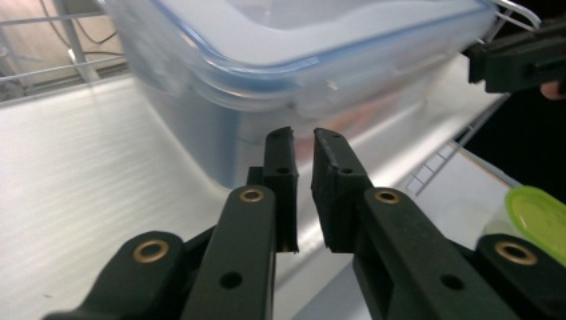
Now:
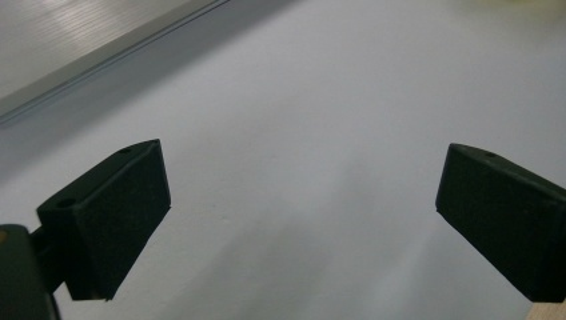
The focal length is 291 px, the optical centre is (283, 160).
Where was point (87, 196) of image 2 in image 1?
on the gripper
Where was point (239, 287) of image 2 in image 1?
out of view
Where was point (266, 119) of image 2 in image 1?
out of view
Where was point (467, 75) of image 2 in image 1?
out of view
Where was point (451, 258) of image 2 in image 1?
out of view
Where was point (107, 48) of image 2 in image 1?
out of view
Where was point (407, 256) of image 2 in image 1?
out of view
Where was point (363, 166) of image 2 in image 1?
out of view
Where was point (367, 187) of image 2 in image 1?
out of view
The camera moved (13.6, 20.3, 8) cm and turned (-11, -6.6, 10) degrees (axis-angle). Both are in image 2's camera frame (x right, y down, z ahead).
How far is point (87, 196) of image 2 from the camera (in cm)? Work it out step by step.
Same point in image 1: it moves with the camera, so can't triangulate
Depth by eye ≈ 6.4 cm
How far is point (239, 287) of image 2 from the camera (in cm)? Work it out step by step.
Same point in image 1: out of view, so can't triangulate
Depth by eye ≈ 12.8 cm
